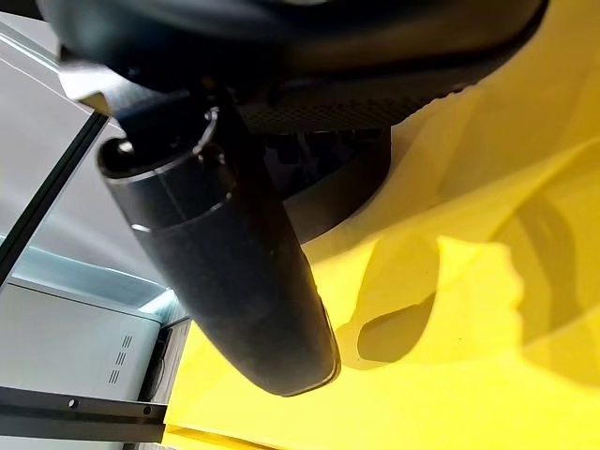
Do you think point (291,339) or point (451,35) is closer to the camera? -> Point (451,35).
Can you tell how far point (546,319) is from the camera? -> 9.1 cm.
Work out which of point (221,284) and point (496,406) is closer to the camera. -> Point (221,284).
Measure point (291,339) to point (272,257), straight line. -> 2.7 cm.
What's the depth of point (207,273) in this frame? -> 6.4 cm.
the camera and point (272,257) more than 10 cm apart? -> No.
Based on this photo, what's the distance between point (207,273) and point (546,319)? -> 10.6 cm.
